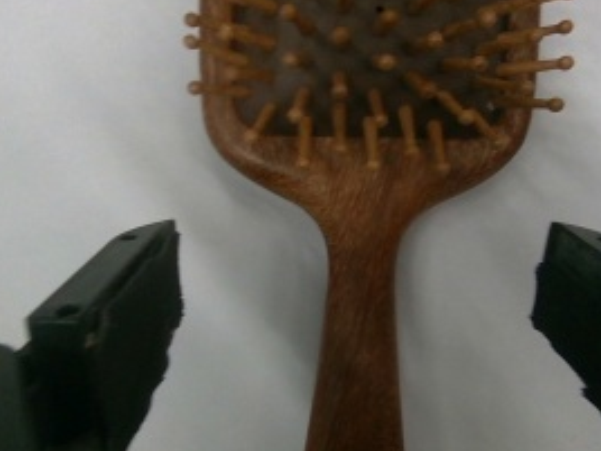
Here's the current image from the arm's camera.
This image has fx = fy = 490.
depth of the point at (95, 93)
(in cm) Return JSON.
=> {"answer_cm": 13.2}
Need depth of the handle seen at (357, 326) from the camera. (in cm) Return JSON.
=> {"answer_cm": 11.8}
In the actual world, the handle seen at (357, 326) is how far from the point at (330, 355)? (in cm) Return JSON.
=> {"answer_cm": 1.0}
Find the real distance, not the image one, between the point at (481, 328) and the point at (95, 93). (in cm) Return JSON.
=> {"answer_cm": 12.4}
